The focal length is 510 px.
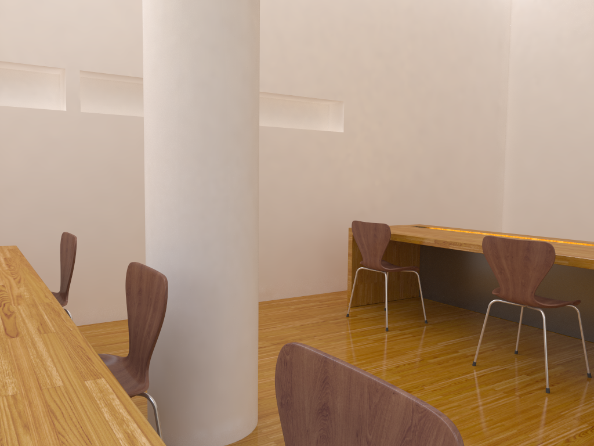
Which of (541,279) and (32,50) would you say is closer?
(541,279)

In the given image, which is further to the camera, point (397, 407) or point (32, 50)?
point (32, 50)

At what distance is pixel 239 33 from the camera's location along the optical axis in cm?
178

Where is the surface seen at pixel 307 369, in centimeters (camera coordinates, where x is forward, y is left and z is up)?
(81, -2, -23)

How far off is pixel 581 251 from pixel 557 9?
11.4 feet

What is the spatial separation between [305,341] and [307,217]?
55.7 inches

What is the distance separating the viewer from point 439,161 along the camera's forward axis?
200 inches

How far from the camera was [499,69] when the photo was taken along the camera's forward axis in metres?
5.47

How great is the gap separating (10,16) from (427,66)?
348 centimetres

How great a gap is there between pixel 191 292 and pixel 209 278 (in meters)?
0.08

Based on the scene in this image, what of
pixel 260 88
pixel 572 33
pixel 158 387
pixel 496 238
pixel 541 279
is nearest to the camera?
pixel 158 387

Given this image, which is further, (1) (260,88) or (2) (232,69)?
(1) (260,88)

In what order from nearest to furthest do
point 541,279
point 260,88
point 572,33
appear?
point 541,279
point 260,88
point 572,33

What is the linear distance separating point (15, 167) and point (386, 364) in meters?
2.46

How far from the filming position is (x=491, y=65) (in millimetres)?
5395

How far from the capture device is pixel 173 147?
5.76ft

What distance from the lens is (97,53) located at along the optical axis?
331 centimetres

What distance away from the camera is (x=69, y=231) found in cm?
329

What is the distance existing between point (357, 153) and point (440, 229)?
3.42 ft

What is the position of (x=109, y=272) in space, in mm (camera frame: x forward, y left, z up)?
(3448, 1254, -329)

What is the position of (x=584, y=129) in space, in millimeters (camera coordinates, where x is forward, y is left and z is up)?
(4900, -2738, 892)

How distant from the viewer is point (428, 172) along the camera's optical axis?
501 centimetres

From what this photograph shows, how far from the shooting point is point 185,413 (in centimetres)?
182
